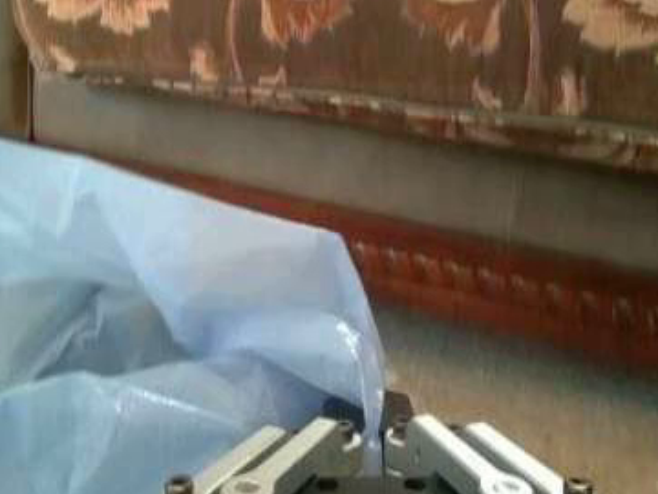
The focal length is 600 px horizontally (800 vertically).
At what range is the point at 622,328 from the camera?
702 millimetres

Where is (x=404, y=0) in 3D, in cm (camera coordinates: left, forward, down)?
(-7.9, 61.2, -19.2)

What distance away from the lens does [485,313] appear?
731mm

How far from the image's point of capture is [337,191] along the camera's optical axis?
75.9cm

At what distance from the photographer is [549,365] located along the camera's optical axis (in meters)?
0.851

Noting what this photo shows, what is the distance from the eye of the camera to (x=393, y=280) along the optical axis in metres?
0.751

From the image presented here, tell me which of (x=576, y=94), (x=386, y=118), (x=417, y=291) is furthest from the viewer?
(x=417, y=291)

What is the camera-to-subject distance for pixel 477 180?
0.713 metres

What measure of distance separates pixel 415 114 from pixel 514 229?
0.182 metres

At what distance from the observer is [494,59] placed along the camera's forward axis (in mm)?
599

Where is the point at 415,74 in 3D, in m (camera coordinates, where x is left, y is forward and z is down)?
(-0.091, 0.618, -0.136)

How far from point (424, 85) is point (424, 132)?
0.044 meters

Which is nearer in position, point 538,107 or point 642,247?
point 538,107

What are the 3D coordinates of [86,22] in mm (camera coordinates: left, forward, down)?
(284, 689, -198)

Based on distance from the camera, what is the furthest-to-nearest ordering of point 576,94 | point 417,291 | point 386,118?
1. point 417,291
2. point 386,118
3. point 576,94

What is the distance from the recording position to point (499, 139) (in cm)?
62.4

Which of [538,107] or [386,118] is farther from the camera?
[386,118]

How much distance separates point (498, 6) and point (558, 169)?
6.92 inches

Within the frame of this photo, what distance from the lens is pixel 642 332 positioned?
27.47 inches

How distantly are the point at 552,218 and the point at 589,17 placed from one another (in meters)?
0.193

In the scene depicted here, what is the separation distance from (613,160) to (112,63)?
0.570 m

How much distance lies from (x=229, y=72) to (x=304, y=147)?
5.08 inches

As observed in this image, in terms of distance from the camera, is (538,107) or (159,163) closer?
(538,107)
